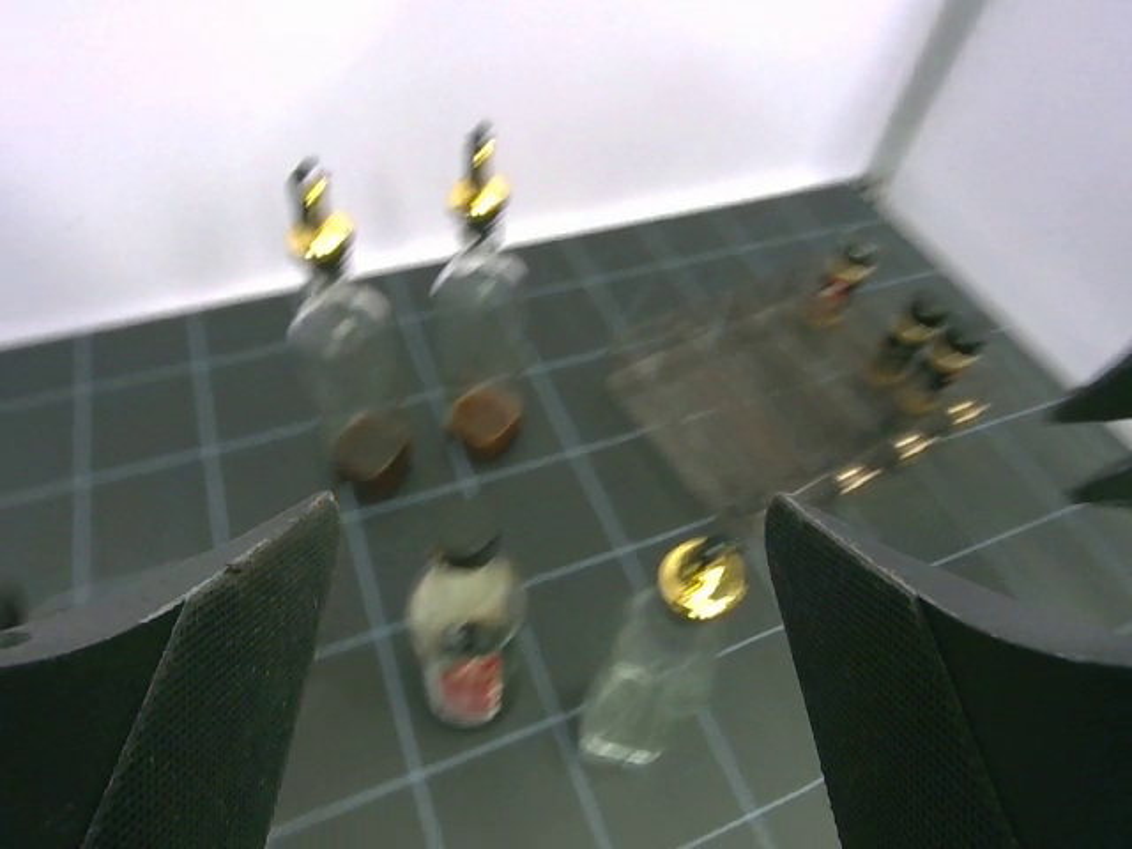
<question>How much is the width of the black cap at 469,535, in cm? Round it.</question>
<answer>3</answer>
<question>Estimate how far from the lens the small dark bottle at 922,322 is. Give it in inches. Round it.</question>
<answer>26</answer>
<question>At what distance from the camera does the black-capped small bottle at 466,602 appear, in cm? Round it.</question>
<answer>35</answer>
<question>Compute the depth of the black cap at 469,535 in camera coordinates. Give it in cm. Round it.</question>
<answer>31</answer>
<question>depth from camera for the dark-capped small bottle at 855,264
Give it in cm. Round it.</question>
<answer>71</answer>
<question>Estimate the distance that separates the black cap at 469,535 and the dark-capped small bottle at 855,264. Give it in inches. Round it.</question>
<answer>22</answer>
